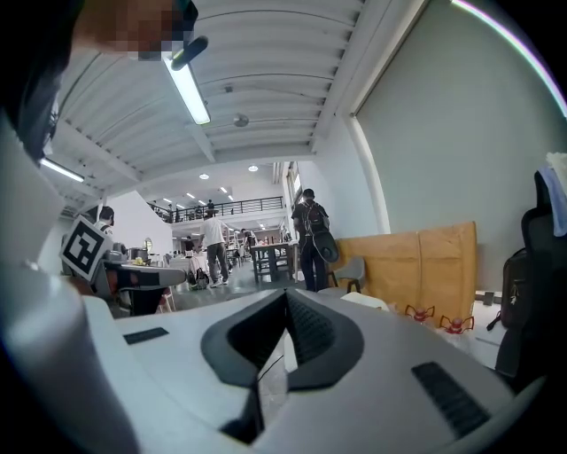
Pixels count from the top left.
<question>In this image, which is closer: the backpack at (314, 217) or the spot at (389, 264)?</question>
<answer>the spot at (389, 264)</answer>
